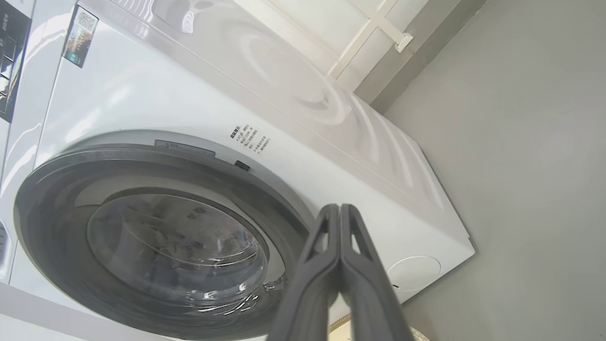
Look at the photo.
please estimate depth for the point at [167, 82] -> 39.0 cm or so.
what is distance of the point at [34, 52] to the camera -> Maybe 37.5 cm.
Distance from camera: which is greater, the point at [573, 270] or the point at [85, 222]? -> Farther: the point at [85, 222]
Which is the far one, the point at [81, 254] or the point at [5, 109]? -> That's the point at [81, 254].
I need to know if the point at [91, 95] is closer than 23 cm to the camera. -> No
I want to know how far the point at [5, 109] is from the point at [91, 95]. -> It's about 12.1 cm.
